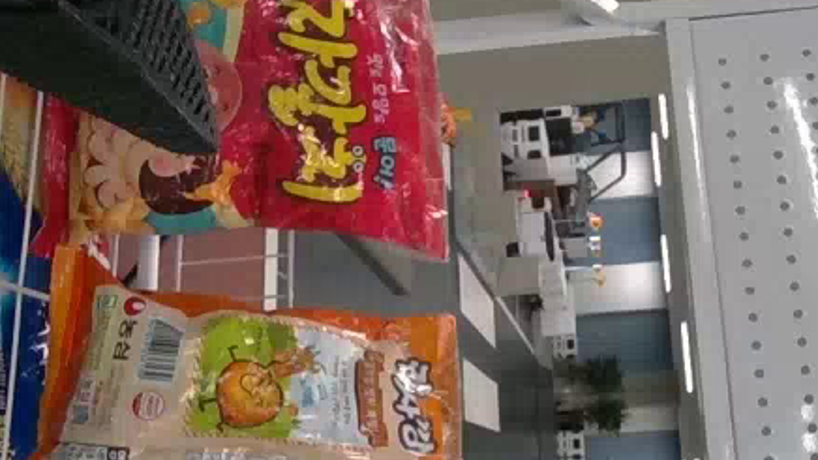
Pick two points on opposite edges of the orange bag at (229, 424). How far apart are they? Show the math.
True size ≈ 21.6 cm
Opposite edges: (41, 414), (459, 437)
Size in pixels = sqrt((459 - 41)^2 + (437 - 414)^2) = 419 px
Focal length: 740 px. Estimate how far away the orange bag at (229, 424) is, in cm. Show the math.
Depth = focal length * true size / size in pixels = 740 * 21.6 / 419 = 38.1 cm
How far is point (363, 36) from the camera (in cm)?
42.4
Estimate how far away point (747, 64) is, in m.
0.45
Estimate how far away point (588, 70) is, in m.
2.38
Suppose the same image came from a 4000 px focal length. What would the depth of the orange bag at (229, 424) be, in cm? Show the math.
Depth = focal length * true size / size in pixels = 4000 * 21.6 / 419 = 206.2 cm
